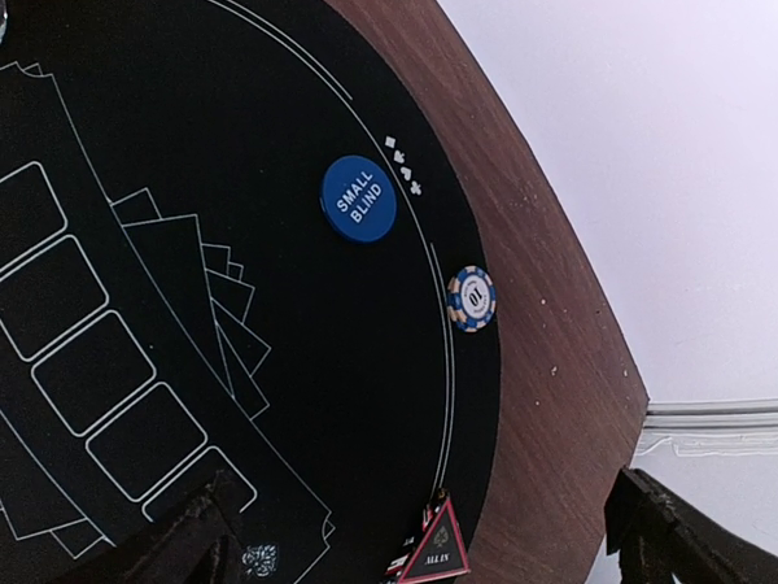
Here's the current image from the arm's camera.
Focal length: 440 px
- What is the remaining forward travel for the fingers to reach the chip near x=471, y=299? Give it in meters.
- roughly 0.185m
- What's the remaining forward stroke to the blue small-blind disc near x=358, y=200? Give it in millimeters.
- roughly 166mm
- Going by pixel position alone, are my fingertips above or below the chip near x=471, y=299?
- below
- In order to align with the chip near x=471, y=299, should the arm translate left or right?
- right
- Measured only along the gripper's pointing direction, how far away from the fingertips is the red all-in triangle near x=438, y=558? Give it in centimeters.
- roughly 7.3cm
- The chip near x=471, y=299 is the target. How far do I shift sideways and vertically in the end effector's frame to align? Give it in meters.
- right: 0.029m; down: 0.042m
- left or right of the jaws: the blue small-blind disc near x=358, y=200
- left
